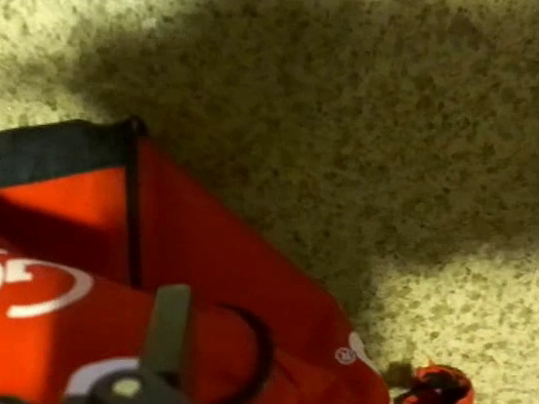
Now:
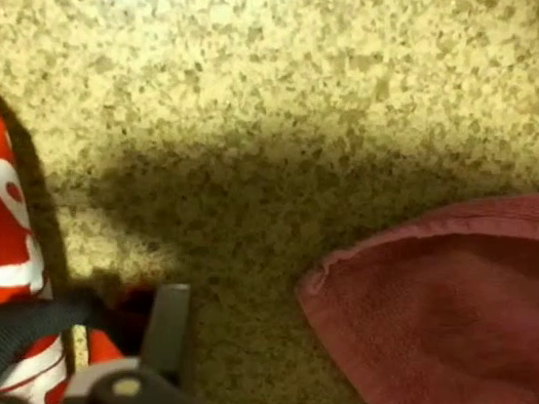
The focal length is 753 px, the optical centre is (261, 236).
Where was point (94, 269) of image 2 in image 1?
[389, 364]
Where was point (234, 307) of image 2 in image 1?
[507, 361]
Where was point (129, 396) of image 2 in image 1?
on the gripper
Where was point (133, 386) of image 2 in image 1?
on the gripper
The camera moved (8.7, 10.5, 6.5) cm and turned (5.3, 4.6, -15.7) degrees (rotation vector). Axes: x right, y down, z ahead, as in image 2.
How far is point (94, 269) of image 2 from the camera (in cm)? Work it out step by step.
In image 1: (389, 364)
Lens distortion: small
Without the rotation = (389, 364) rotated by (-5.3, -4.6, 15.7) degrees = (281, 457)
Disparity in y = 457 − 269 = 188 px
Pixels from centre = 457 − 236 = 221 px
Depth = (focal length × move down − pixels from centre × move ahead) / disparity = (753 × 10.5 − 221 × 6.5) / 188 = (7906.5 − 1436.5) / 188 = 6470 / 188 = 34.4 cm
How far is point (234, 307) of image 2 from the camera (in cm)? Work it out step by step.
In image 1: (507, 361)
Lens distortion: small
Without the rotation = (507, 361) rotated by (-5.3, -4.6, 15.7) degrees = (395, 484)
Disparity in y = 484 − 307 = 177 px
Pixels from centre = 484 − 236 = 248 px
Depth = (focal length × move down − pixels from centre × move ahead) / disparity = (753 × 10.5 − 248 × 6.5) / 177 = (7906.5 − 1612) / 177 = 6294.5 / 177 = 35.6 cm
